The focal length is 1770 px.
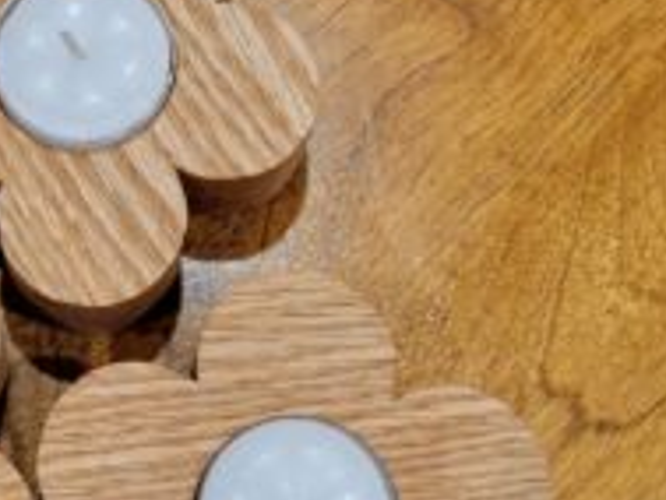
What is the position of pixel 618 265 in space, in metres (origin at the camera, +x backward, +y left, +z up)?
(-0.53, -0.08, 0.00)

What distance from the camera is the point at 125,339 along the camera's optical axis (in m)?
0.50

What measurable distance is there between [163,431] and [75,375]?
0.05 metres

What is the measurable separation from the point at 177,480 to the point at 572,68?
19cm

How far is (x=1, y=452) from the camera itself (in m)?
0.47

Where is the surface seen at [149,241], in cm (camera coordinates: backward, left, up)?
(-46, 5, 0)

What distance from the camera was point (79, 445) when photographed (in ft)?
1.46

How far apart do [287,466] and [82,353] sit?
0.08 metres

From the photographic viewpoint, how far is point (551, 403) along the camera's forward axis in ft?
1.67

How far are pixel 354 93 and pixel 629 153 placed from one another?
8 cm

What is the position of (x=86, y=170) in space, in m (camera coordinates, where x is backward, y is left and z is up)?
(-0.47, 0.07, 0.02)

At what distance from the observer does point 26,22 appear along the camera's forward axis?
476 millimetres

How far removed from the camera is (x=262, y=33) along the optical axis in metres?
0.49

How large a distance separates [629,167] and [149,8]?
15cm

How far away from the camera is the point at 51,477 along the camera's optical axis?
441mm

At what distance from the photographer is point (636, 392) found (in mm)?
514

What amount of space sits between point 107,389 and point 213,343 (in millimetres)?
30

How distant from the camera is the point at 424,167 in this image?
1.74ft
